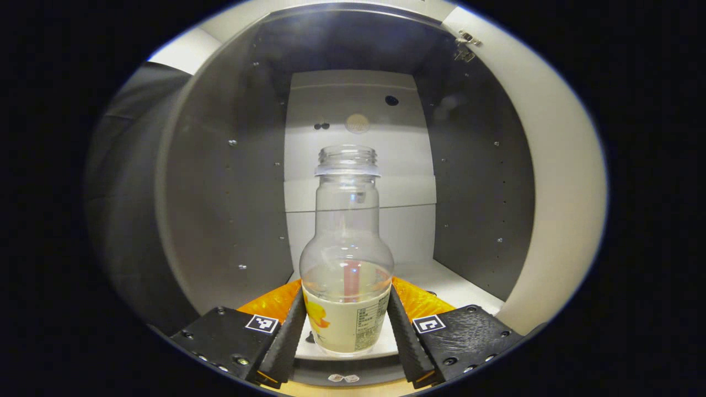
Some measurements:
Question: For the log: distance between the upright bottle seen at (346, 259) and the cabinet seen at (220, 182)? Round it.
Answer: distance from the upright bottle seen at (346, 259) to the cabinet seen at (220, 182) is roughly 16 centimeters

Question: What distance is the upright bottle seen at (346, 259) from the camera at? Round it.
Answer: The camera is separated from the upright bottle seen at (346, 259) by 9 centimeters.

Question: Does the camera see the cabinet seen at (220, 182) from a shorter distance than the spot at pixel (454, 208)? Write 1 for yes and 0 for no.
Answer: 1

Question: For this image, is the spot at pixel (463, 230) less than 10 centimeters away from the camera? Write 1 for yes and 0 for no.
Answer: 0

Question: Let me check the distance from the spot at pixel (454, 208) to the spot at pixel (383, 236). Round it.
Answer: Straight-line distance, the spot at pixel (454, 208) to the spot at pixel (383, 236): 16 centimeters.

